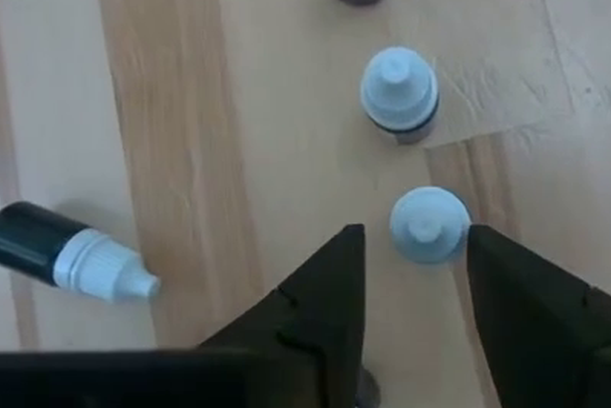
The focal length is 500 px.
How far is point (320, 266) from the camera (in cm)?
8.4
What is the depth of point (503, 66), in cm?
14.3
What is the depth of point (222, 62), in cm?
15.2
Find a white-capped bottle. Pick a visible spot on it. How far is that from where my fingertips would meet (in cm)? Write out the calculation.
Where the fingertips would meet: pixel (417, 243), depth: about 10.9 cm
White-capped bottle: pixel (428, 224), depth: about 9.8 cm
Ahead = object depth - fingertip depth = 9.8 - 10.9 = -1.1 cm
Right of the fingertips: about 0.1 cm
Down from the fingertips: about -0.5 cm
Distance = sqrt(ahead^2 + right^2 + down^2) = sqrt((-1.1)^2 + 0.1^2 + (-0.5)^2) = 1.2 cm
